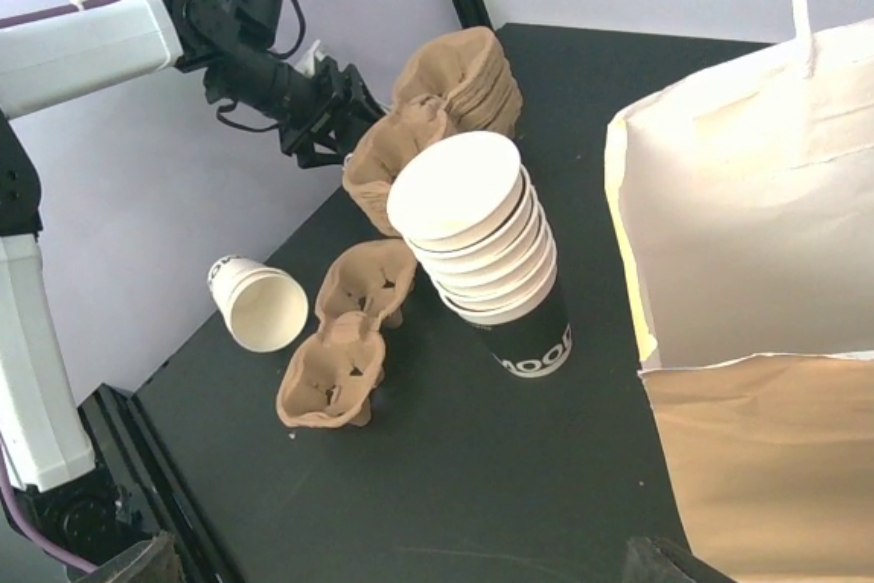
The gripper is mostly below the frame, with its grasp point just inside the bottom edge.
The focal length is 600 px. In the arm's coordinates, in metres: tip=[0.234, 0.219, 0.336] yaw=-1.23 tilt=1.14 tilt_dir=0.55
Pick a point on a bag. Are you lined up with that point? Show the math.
Bag: at (742, 169)
Going straight down, the gripper lands: below the picture
Offset right in the picture: about 0.105 m
Offset up in the picture: about 0.177 m
Picture right, in the arm's axes = (cos(yaw), sin(yaw)) = (cos(-1.23), sin(-1.23)) = (0.334, -0.942)
Picture up, in the arm's axes = (-sin(yaw), cos(yaw)) = (0.942, 0.334)
Move = offset right * picture right + offset up * picture up = 0.105 * (0.334, -0.942) + 0.177 * (0.942, 0.334) = (0.202, -0.040) m
Target = tip + move = (0.234, 0.219) + (0.202, -0.040) = (0.436, 0.179) m
Distance to move = sqrt(0.202^2 + (-0.040)^2) = 0.206 m
Lined up (within 0.02 m)? 0.206 >= 0.02, so no
